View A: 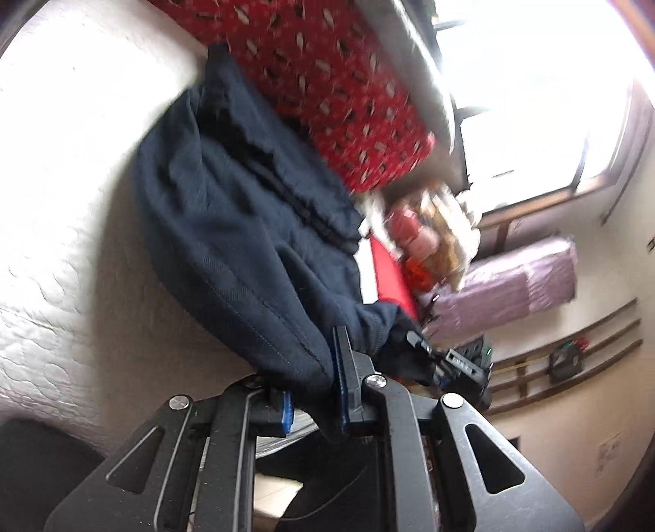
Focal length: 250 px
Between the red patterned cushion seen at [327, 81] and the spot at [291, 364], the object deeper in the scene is the red patterned cushion seen at [327, 81].
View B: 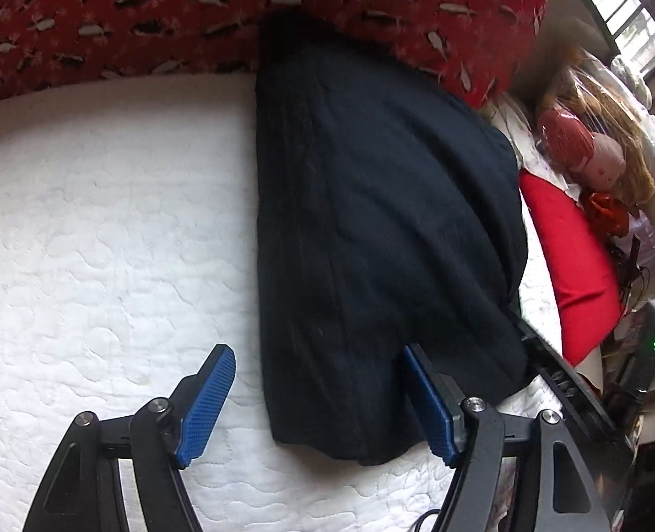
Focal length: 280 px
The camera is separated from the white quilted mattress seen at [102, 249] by 4.6 inches.
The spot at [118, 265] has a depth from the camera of 4.7 inches.
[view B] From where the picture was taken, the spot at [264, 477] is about 4.5 inches away.
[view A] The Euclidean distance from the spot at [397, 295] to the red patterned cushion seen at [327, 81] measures 30.0 inches.
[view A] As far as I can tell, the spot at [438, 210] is 38.7 inches from the camera.
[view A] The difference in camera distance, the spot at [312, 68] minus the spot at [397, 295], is -20.2 inches.
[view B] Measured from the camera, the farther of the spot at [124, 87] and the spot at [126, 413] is the spot at [124, 87].
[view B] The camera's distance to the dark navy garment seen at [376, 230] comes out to 4.7 inches.
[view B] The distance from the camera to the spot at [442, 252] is 5.0 inches.
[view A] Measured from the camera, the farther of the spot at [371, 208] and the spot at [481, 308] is the spot at [481, 308].
